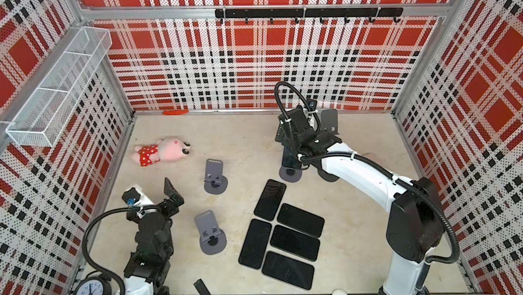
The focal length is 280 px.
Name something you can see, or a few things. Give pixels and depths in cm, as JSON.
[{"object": "black smartphone on stand", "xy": [298, 273], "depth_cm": 81.9}, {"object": "black phone", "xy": [311, 224], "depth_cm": 91.3}, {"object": "black phone", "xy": [257, 235], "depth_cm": 88.4}, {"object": "pink plush toy", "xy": [168, 149], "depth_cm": 101.6}, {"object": "white wire mesh basket", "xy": [40, 121], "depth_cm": 69.3}, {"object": "round dial gauge", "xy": [91, 294], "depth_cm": 75.7}]
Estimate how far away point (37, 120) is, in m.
0.70
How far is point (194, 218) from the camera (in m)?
0.82
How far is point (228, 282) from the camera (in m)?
0.81
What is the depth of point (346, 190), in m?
1.00
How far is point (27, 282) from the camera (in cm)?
70.7
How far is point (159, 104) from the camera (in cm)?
126.3
